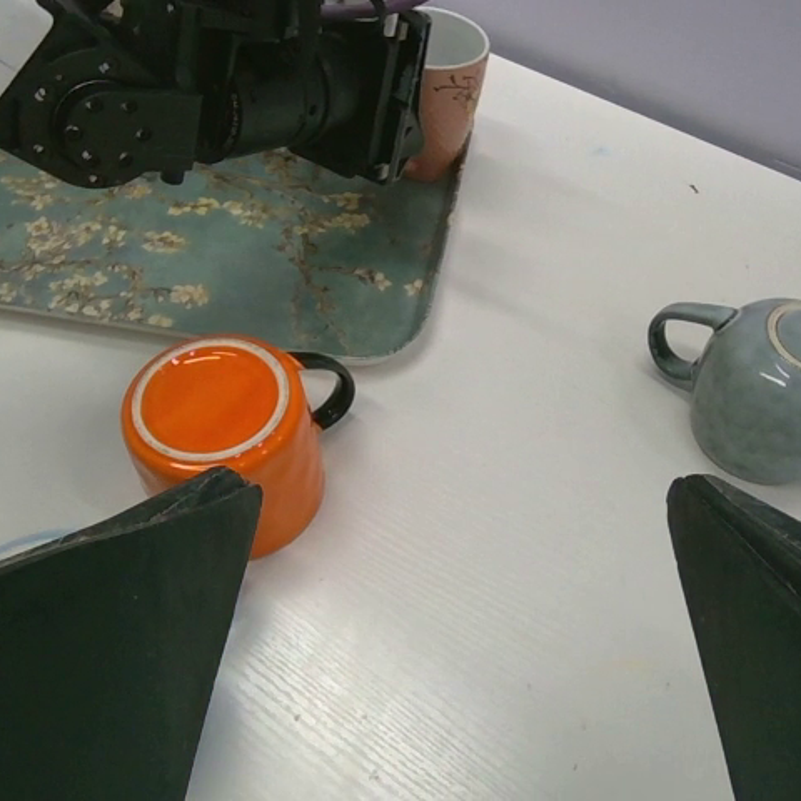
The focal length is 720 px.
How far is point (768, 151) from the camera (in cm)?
62.4
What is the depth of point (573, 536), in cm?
39.3
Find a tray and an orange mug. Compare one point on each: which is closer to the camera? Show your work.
Tray: at (274, 251), depth ≈ 49.4 cm
Orange mug: at (216, 409), depth ≈ 32.5 cm
Comparison: 32.5 < 49.4
Answer: orange mug
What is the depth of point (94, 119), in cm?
27.7
